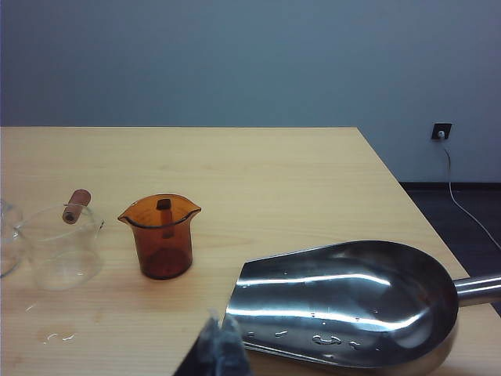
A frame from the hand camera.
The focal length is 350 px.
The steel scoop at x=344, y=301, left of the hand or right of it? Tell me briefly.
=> Right, I think.
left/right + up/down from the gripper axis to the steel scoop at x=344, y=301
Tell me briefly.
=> Go 7.6 cm right and 14.0 cm down.
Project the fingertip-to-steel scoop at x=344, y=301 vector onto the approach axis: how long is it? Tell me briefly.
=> About 13.0 cm, forward only.
